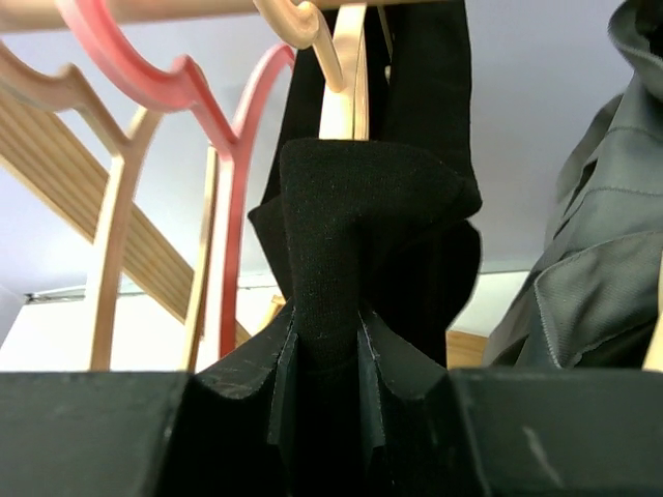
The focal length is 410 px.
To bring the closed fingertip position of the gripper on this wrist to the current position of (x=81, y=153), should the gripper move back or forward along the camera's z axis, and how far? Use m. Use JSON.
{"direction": "forward", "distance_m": 0.140}

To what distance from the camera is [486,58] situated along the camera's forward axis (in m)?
0.402

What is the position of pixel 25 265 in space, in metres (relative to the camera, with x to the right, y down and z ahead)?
(-0.610, 0.037, 0.808)

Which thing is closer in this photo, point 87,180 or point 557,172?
point 87,180

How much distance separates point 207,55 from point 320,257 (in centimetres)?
38.2

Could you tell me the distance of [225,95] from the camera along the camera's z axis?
444 millimetres

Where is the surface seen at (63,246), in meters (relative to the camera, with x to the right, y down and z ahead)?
(-0.488, 0.000, 0.742)

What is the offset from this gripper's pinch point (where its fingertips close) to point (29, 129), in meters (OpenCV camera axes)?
(-0.186, -0.093, 0.105)

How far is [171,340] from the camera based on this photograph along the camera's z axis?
728mm

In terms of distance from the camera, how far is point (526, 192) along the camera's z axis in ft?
1.826

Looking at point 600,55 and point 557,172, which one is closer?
point 600,55

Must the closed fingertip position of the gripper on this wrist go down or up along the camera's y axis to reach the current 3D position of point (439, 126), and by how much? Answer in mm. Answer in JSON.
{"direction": "up", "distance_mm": 66}

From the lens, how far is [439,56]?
0.172 metres

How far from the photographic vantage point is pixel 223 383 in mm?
70

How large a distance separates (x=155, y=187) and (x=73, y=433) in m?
0.617

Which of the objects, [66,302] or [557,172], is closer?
[557,172]

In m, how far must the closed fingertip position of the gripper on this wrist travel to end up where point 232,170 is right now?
0.100

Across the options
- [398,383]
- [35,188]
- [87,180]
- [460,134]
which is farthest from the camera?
[87,180]

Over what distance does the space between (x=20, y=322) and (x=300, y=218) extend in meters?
0.979

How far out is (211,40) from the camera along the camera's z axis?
0.398 meters

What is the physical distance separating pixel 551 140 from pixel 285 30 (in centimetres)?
46.6

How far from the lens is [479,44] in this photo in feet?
1.284

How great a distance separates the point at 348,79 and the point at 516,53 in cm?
33.4

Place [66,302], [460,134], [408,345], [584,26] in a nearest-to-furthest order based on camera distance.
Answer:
1. [408,345]
2. [460,134]
3. [584,26]
4. [66,302]

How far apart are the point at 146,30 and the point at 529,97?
40.1 cm

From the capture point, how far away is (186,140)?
1.688ft

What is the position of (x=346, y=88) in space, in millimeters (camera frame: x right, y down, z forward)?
(6, -57, 146)
